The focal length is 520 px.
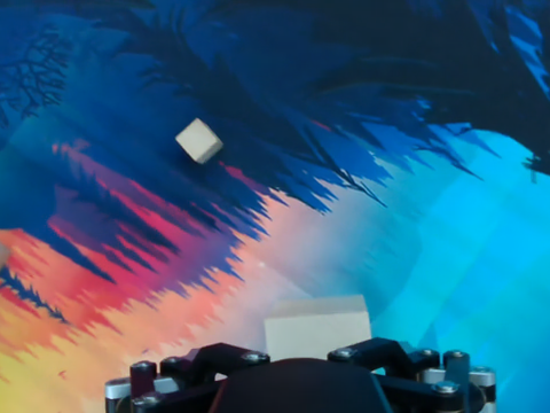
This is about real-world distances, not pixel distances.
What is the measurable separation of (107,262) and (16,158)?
96mm

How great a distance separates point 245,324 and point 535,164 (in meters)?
0.222

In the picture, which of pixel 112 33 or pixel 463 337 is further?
pixel 112 33

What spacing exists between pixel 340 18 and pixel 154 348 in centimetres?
25.9

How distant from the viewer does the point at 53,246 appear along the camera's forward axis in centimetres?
37.1

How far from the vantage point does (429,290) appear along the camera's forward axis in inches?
13.52

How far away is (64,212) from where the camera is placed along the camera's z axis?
14.58 inches

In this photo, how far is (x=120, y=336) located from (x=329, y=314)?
0.522 ft

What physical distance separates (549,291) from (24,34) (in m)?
0.400

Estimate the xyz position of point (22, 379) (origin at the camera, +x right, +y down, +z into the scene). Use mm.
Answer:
(-177, 121, 372)

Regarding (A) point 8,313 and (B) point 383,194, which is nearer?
(B) point 383,194

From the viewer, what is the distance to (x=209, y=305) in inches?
14.12

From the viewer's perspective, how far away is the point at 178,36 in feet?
1.191

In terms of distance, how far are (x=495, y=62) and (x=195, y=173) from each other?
0.708 ft

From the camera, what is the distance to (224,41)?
360mm

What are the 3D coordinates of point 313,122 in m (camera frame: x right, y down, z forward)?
(0.026, -0.057, 0.353)

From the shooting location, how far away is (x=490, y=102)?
340mm

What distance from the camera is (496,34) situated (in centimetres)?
34.0

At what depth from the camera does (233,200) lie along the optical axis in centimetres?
35.8

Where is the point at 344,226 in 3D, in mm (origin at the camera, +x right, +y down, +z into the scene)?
(47, 14, 350)
